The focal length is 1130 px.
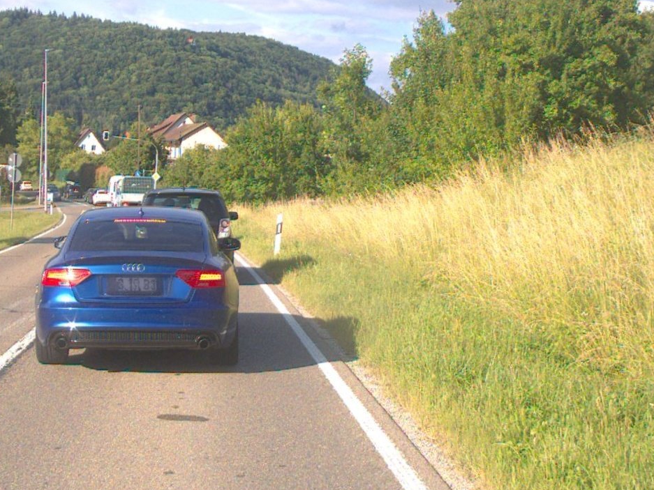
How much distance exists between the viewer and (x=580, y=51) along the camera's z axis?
3617 cm

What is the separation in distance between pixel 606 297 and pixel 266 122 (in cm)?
5784

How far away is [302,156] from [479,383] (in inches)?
2824

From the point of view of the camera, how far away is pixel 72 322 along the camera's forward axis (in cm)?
912

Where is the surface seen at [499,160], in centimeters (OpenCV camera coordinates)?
(410, -192, 2715)

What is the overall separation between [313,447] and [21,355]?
4.49 metres

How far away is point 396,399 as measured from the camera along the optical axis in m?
8.80

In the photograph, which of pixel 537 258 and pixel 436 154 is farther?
pixel 436 154

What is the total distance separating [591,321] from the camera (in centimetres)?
1033

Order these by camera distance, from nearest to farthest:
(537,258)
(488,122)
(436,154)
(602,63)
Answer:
(537,258), (488,122), (436,154), (602,63)

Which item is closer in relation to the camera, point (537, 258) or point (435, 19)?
point (537, 258)

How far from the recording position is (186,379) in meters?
9.36

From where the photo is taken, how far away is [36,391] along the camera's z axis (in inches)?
341

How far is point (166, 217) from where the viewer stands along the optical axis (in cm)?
1018

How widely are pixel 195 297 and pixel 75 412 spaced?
1704 millimetres

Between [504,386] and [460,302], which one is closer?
[504,386]

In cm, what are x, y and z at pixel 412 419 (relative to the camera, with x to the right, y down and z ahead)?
(60, 116, 802)

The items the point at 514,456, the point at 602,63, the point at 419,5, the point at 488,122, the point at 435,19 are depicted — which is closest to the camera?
the point at 514,456

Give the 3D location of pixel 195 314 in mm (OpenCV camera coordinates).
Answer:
(-1076, 540, 9236)

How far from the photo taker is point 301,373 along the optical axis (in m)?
9.86

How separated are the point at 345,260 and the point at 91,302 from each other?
12.6m

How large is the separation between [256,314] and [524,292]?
4.03 m

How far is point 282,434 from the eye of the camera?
24.2 ft
